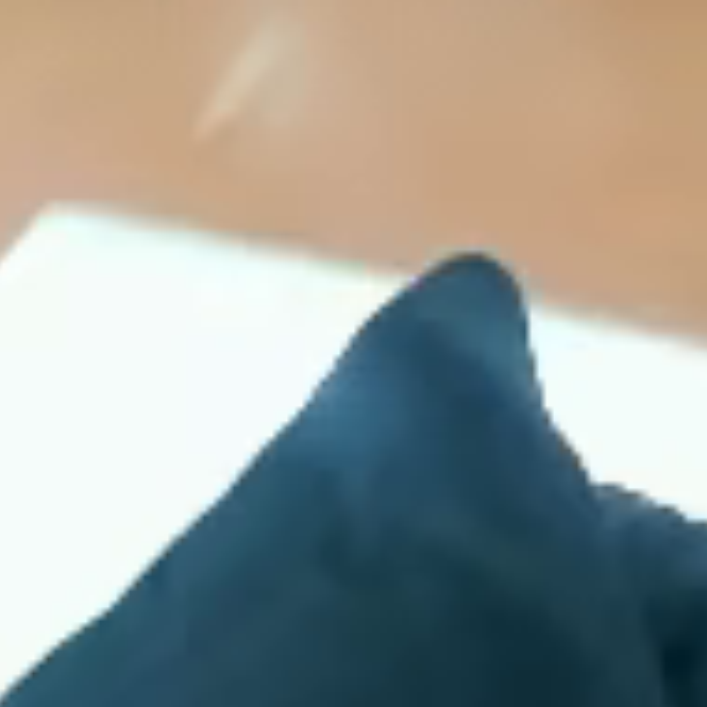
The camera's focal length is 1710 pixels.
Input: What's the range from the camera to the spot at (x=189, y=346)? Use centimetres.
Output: ~97.4 cm.
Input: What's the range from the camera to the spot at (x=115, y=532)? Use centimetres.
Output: ~89.5 cm.
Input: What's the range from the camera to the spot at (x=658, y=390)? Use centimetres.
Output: ~83.2 cm.
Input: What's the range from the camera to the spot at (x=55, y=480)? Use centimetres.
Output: ~93.8 cm.
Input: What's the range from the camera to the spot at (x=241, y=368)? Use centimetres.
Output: ~94.7 cm.
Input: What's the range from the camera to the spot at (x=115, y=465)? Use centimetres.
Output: ~92.9 cm.
